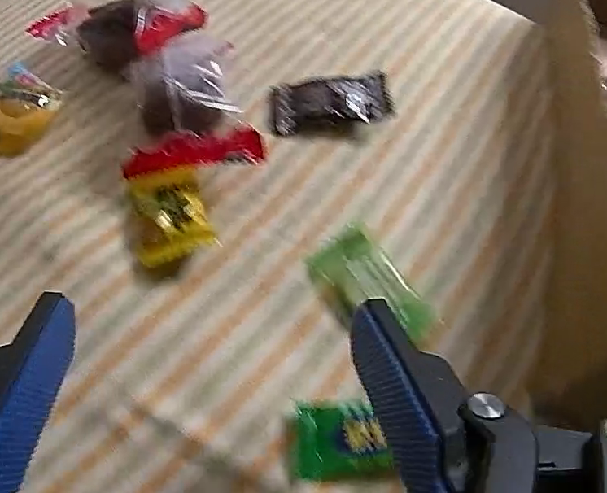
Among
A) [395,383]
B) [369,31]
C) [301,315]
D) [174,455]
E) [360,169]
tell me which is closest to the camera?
[395,383]

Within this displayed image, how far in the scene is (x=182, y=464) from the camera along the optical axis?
137 mm

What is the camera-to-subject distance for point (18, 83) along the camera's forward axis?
0.19 metres

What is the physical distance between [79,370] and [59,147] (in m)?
0.10

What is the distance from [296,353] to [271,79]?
0.414ft

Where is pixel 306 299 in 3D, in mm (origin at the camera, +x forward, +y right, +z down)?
(169, 1, 18)

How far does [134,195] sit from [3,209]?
0.06m

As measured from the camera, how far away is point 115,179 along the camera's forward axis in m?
0.19

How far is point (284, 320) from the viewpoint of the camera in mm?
164

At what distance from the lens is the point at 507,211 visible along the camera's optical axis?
19.1 centimetres

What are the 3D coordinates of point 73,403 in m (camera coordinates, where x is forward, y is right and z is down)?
(0.142, -0.070, 0.052)

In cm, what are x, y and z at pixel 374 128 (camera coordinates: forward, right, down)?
(20.8, 3.1, -4.9)

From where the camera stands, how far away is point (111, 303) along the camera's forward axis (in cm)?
16.0

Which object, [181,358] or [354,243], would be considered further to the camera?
[354,243]

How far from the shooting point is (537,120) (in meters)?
0.22

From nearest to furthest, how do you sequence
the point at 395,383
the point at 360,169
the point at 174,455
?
the point at 395,383
the point at 174,455
the point at 360,169

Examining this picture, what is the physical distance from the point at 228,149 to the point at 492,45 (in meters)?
0.16

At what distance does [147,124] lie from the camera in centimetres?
18.2

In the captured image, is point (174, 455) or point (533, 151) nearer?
point (174, 455)

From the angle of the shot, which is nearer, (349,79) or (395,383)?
(395,383)

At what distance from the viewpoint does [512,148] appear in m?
0.21

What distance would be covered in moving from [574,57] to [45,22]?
24.5 cm

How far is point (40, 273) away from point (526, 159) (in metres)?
0.20
